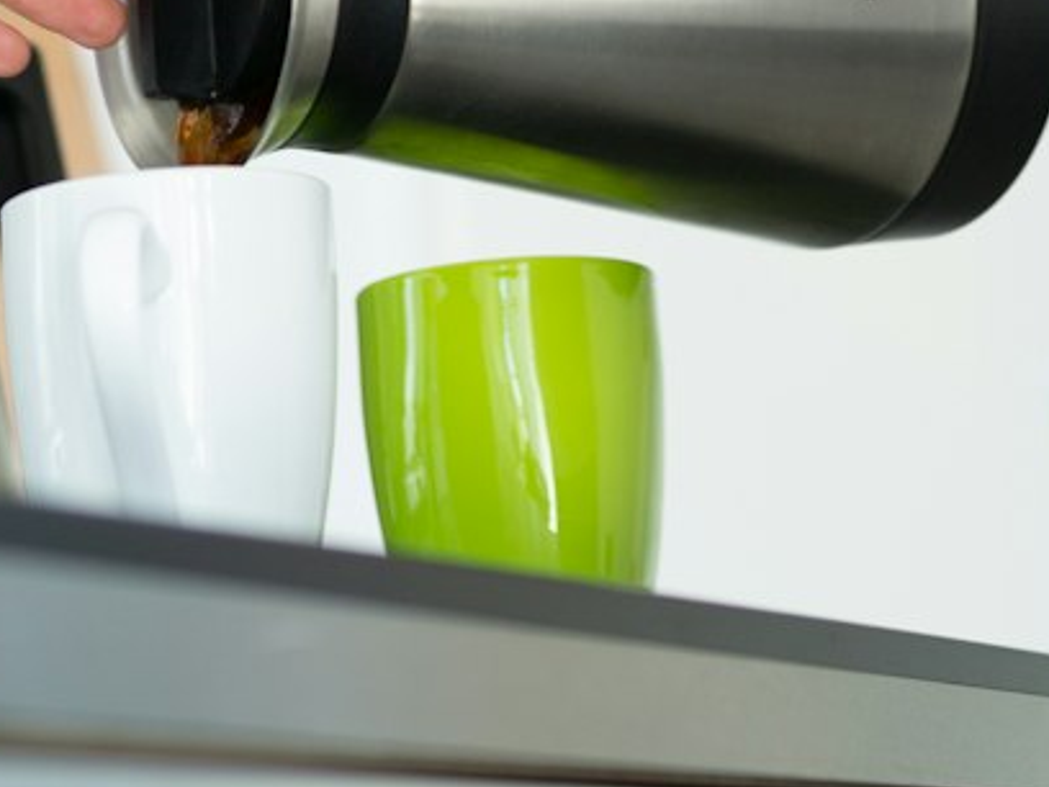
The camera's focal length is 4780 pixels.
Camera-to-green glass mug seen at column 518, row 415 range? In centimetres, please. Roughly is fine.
About 133 cm from the camera.

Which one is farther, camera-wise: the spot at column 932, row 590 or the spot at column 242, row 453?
I'd go with the spot at column 932, row 590.

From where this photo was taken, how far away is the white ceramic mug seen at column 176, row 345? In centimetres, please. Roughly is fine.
The white ceramic mug seen at column 176, row 345 sits about 128 cm away.

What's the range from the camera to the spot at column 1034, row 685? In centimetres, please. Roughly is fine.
The spot at column 1034, row 685 sits about 130 cm away.

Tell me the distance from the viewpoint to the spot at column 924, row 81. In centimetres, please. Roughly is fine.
Maybe 139 cm.

